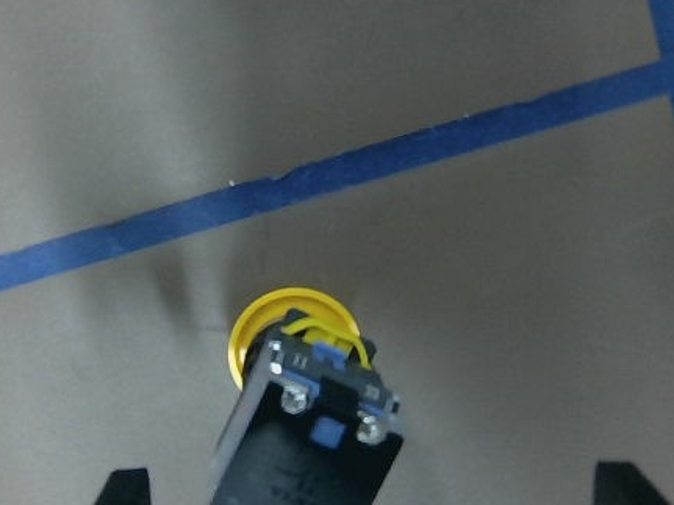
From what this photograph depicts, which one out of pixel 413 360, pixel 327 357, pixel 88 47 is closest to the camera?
pixel 327 357

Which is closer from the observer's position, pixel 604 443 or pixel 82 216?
pixel 82 216

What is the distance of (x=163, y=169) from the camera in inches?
7.95

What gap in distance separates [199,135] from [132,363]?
70mm

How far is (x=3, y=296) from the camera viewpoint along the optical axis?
0.206 metres

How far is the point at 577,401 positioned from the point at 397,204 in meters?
0.083

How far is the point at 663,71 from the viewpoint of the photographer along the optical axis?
0.208 m

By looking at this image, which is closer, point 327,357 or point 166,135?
point 327,357

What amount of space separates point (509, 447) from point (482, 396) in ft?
0.063

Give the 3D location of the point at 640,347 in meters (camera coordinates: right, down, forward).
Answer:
(0.092, 0.029, 0.224)

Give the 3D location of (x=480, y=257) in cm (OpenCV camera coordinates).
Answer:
(4.2, 0.1, 21.5)

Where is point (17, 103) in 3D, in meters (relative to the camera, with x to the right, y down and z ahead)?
(-0.088, -0.041, 0.195)

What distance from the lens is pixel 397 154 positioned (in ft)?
0.678

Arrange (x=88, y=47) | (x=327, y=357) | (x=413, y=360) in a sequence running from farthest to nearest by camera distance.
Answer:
1. (x=413, y=360)
2. (x=88, y=47)
3. (x=327, y=357)

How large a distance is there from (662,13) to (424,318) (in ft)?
0.359

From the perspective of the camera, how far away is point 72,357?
211 millimetres

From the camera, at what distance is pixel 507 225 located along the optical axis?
213 mm

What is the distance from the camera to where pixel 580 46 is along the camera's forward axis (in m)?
0.204

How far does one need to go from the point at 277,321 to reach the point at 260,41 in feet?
0.259

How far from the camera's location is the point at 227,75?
198mm

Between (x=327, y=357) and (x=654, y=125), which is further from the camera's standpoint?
(x=654, y=125)

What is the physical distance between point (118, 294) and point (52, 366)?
0.096 ft

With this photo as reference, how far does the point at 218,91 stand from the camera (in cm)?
19.9
